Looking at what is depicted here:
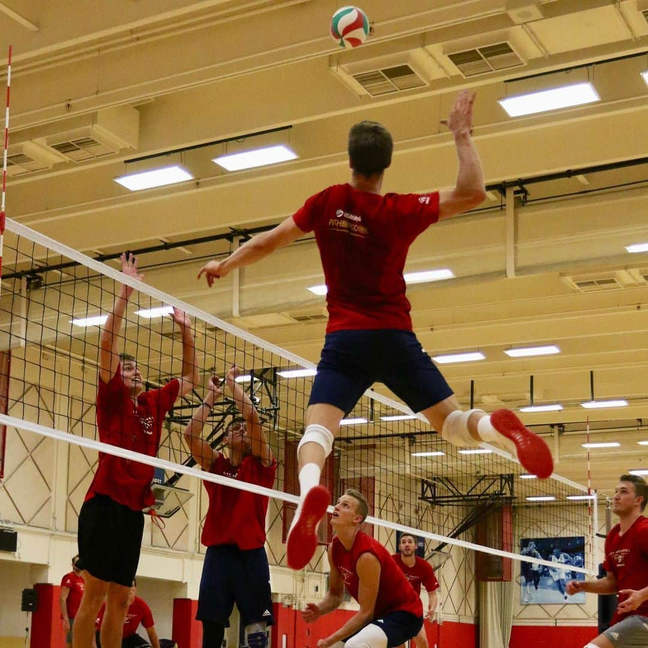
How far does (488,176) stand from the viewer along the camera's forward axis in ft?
35.7

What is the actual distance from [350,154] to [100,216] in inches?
338

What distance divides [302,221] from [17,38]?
5.74m

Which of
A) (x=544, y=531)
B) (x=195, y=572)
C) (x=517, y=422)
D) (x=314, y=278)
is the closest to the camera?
(x=517, y=422)

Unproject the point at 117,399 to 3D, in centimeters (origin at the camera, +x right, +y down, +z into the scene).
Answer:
(-131, 48, 637)

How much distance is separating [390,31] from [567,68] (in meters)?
2.08

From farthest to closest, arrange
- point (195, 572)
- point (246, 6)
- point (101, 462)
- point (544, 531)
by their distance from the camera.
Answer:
point (544, 531), point (195, 572), point (246, 6), point (101, 462)

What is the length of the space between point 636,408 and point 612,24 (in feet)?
49.5

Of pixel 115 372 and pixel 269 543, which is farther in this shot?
pixel 269 543

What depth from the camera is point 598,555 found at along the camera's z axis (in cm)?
2902

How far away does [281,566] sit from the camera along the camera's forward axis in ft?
82.1

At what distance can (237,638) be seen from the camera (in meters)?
24.2

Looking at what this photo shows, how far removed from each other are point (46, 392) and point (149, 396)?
1373 cm

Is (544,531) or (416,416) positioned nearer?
(416,416)

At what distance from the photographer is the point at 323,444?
13.9ft

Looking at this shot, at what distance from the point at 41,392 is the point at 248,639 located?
1397 centimetres

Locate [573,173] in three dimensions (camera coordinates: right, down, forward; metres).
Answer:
(2.89, -1.75, 11.64)

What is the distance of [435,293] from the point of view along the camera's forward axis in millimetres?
15109

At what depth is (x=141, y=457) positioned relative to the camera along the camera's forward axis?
605cm

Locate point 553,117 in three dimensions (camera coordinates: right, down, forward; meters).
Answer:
(2.21, -1.99, 9.68)

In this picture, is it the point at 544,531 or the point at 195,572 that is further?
the point at 544,531

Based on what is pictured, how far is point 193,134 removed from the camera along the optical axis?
10.3 meters

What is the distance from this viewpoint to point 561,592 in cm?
3222
